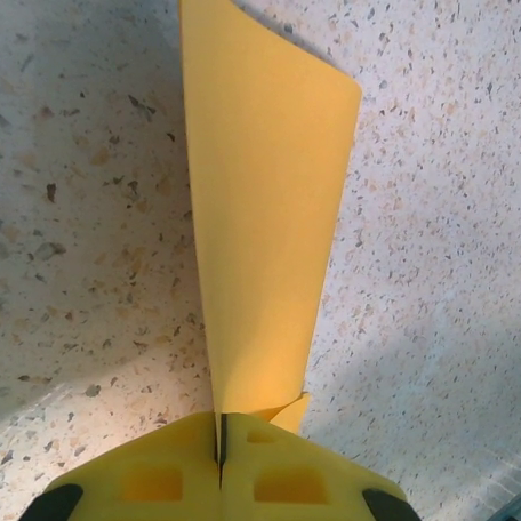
Are my finger tips less than 0.2 meters off from the orange-yellow paper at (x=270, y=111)? Return a boolean.
Answer:
True
